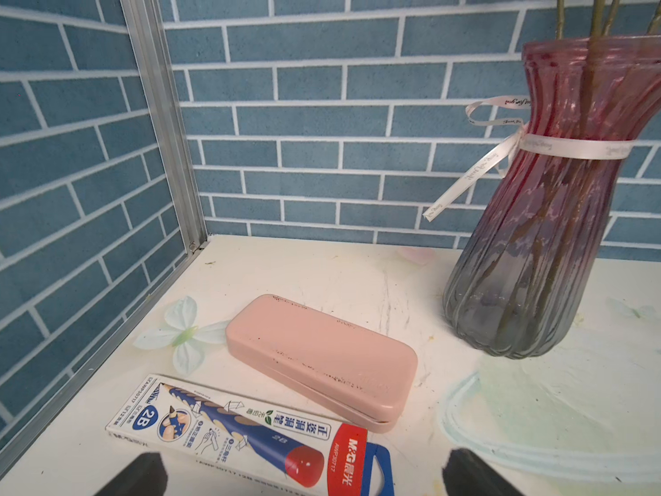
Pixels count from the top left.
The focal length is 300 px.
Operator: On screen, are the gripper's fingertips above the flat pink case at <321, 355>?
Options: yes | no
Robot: no
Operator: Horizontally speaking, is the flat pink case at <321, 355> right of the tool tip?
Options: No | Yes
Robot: Yes
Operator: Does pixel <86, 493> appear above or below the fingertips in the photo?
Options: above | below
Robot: below
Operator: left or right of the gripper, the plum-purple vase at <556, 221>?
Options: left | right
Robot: right
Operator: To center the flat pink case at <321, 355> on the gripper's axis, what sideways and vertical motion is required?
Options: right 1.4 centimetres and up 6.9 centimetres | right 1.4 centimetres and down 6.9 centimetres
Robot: right 1.4 centimetres and down 6.9 centimetres
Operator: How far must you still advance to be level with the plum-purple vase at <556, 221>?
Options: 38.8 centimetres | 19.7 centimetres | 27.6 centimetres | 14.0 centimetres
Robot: 14.0 centimetres
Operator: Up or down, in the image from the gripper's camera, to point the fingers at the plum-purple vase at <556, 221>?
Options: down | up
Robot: up
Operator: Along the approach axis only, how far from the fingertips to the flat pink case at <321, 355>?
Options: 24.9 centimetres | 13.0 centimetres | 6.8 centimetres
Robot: 13.0 centimetres
